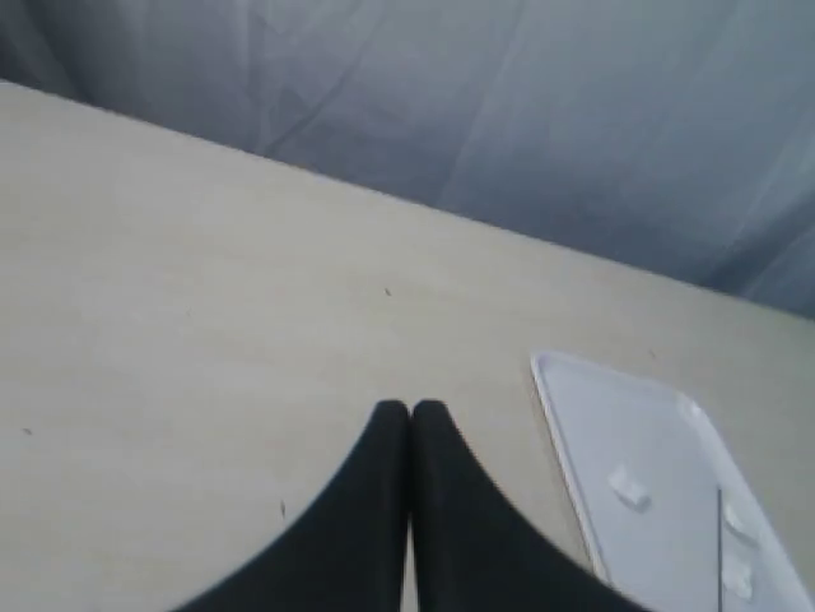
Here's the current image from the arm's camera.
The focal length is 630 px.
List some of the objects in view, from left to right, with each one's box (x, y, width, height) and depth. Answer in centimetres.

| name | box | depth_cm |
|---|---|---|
| gray curtain | [0, 0, 815, 316] | 86.4 |
| white plastic tray | [532, 352, 282, 260] | 49.8 |
| small white object | [607, 464, 44, 49] | 49.7 |
| small white object | [721, 553, 33, 49] | 47.7 |
| small white object | [723, 500, 35, 46] | 52.2 |

